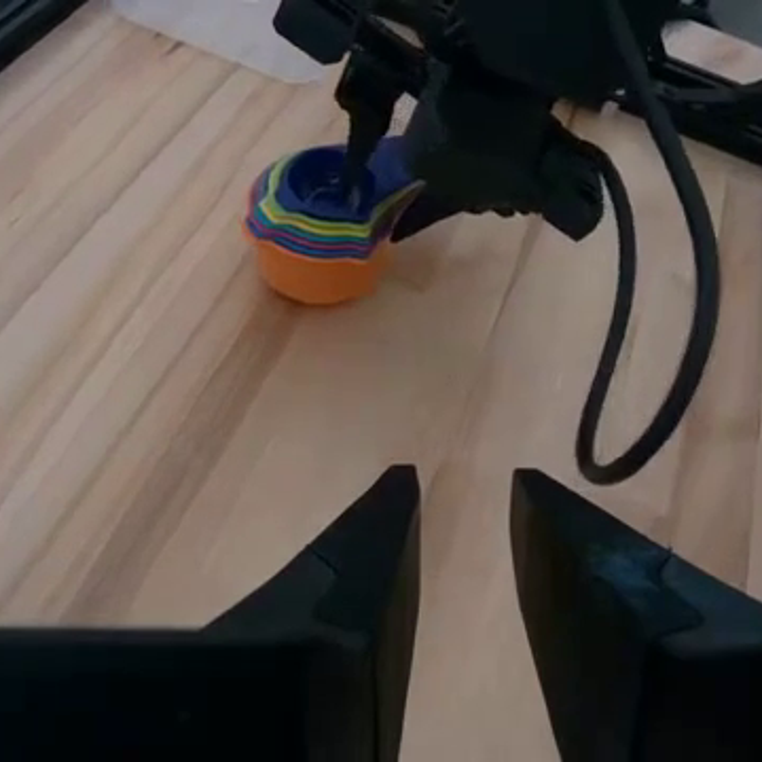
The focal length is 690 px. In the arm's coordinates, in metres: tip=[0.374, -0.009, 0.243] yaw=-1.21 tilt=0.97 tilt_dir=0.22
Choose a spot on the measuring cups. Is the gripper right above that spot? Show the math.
Measuring cups: pixel (310, 229)
Going straight down, the gripper lands at: (334, 738)
Gap right in the image ≈ -0.037 m
Gap up in the image ≈ 0.237 m
Image right, in the arm's axes = (cos(yaw), sin(yaw)) = (cos(-1.21), sin(-1.21)) = (0.353, -0.936)
Image up, in the arm's axes = (-sin(yaw), cos(yaw)) = (0.936, 0.353)
Move = gap right × image right + gap up × image up = -0.037 × (0.353, -0.936) + 0.237 × (0.936, 0.353) = (0.209, 0.118) m
Target = tip + move = (0.374, -0.009) + (0.209, 0.118) = (0.583, 0.109) m
Distance to move = √(0.209² + 0.118²) = 0.240 m
Lined up (within 0.02 m)? 0.240 ≥ 0.02, so no
